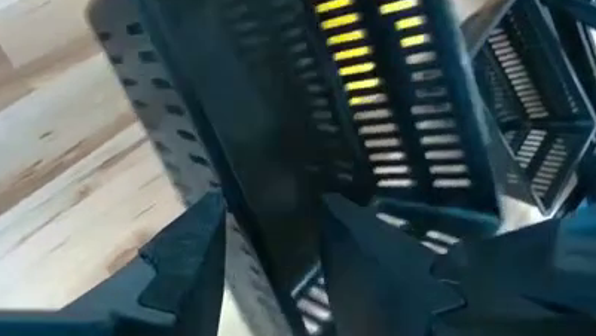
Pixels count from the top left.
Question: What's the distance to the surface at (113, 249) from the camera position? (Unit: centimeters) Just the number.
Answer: 26.8

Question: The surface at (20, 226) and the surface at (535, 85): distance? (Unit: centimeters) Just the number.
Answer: 43.6

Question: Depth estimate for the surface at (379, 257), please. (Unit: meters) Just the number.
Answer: 0.077

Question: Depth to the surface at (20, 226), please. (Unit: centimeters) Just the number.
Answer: 23.8

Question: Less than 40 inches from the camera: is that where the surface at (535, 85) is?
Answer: Yes

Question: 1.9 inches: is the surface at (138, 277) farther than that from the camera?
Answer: Yes

